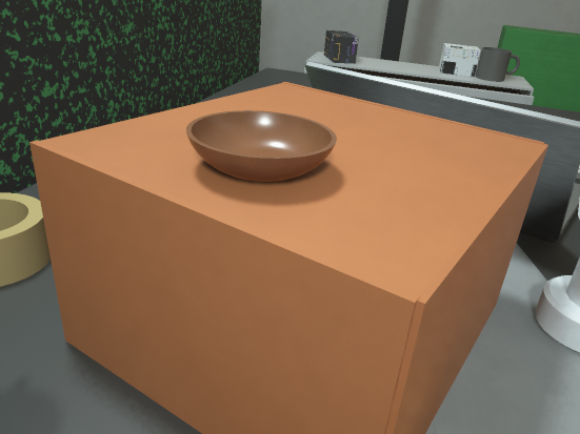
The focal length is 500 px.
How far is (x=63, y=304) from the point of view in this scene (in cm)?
39.0

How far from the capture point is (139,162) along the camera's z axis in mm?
319

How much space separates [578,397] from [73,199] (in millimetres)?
404

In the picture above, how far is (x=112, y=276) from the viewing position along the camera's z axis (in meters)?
0.335

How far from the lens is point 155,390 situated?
0.356m

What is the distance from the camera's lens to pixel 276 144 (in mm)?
348

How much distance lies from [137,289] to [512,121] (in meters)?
0.396

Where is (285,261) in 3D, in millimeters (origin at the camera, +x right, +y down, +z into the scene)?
(-2, 21, 240)

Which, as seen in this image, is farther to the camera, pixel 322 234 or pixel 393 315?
pixel 322 234

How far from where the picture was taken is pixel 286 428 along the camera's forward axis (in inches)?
11.20

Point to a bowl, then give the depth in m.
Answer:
(260, 141), 0.349 m

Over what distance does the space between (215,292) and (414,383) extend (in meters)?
0.115

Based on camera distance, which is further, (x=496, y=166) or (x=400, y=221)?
(x=496, y=166)

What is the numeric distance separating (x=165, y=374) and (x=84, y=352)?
97 mm

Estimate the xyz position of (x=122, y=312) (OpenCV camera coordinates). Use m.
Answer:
(-0.113, 0.065, 0.344)

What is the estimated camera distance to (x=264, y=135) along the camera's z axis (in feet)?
1.152

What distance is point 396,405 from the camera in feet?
0.770

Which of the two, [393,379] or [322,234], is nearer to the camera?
[393,379]
